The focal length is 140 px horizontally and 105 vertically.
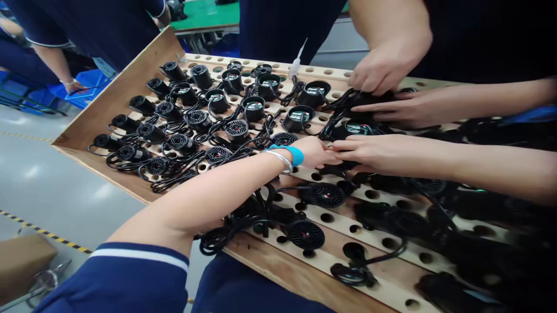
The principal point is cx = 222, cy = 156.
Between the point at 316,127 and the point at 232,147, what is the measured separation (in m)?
0.236

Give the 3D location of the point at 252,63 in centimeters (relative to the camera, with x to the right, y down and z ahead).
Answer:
(10.3, -42.7, 47.5)

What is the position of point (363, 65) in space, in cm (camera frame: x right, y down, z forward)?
(26.7, -22.7, 25.9)

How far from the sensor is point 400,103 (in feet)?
0.829

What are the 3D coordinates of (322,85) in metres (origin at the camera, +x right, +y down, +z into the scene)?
(0.237, -0.226, 0.328)

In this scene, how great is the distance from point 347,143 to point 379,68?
0.200 m

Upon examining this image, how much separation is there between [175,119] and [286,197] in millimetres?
423

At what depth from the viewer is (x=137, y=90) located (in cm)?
48.8

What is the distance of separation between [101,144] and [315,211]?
608 mm

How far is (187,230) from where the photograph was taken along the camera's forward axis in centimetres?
13.6

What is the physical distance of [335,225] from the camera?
28.3 cm

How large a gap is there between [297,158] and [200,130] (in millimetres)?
280

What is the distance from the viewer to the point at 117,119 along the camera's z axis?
16.81 inches

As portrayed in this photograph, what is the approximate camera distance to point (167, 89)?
466 mm

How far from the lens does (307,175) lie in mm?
319

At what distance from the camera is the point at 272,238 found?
0.292 meters

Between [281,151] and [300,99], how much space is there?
27.7 centimetres

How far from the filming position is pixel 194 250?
19.7 cm
